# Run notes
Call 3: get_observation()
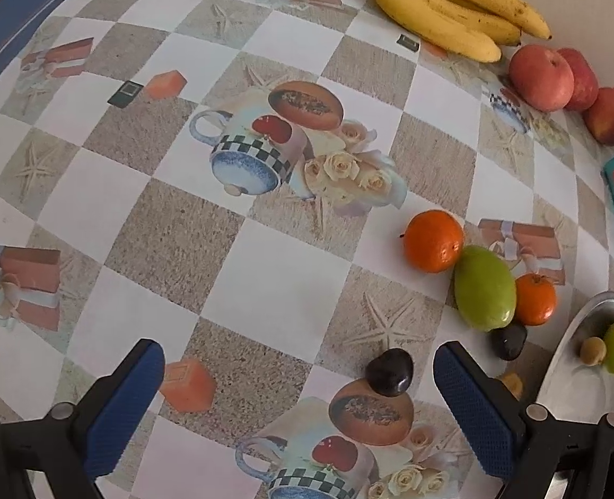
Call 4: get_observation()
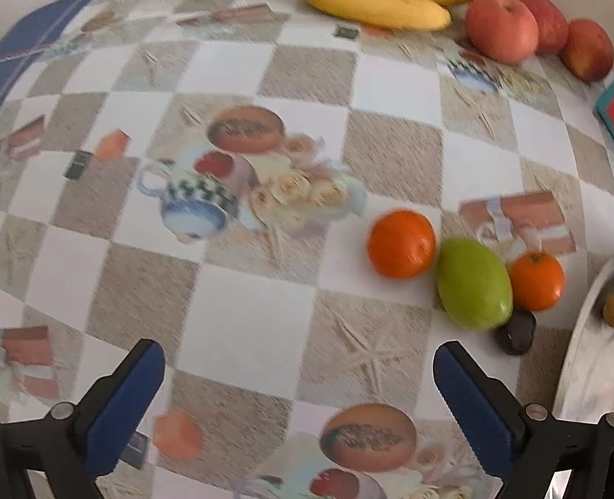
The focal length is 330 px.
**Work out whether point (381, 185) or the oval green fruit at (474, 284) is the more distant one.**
point (381, 185)

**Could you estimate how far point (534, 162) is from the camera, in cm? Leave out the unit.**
19.6

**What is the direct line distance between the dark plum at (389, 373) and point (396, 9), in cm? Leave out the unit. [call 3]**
29.6

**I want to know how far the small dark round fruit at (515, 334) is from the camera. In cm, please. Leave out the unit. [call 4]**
14.6

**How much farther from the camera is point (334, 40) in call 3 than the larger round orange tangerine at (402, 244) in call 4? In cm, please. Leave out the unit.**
7.8

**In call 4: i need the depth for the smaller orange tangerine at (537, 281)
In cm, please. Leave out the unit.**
14.4

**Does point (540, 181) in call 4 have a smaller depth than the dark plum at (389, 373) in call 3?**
No.

